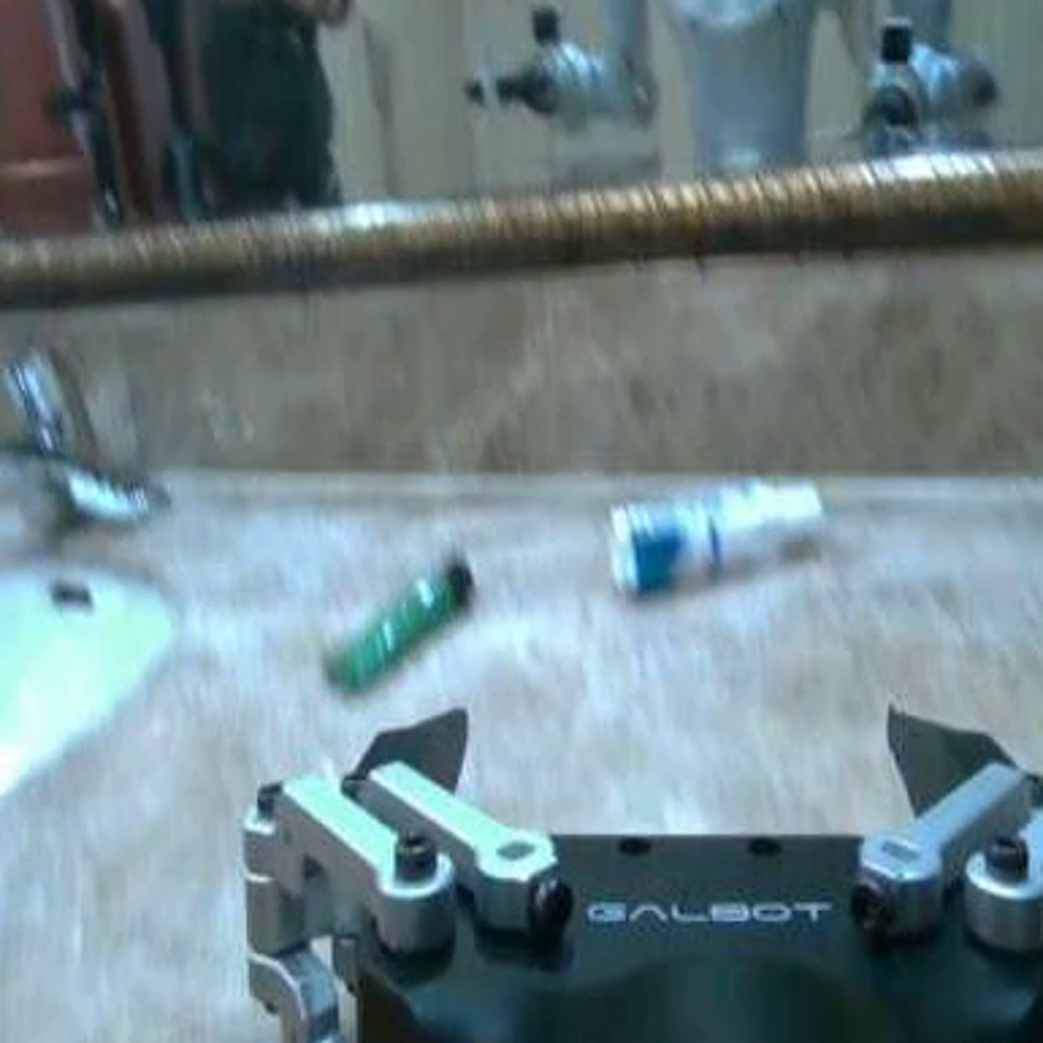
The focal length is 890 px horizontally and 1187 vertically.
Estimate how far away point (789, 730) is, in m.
0.444
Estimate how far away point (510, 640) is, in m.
0.544
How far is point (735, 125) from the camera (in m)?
1.413
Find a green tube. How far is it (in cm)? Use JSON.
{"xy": [399, 627], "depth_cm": 53.6}
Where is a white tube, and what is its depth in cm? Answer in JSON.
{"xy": [713, 532], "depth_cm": 56.2}
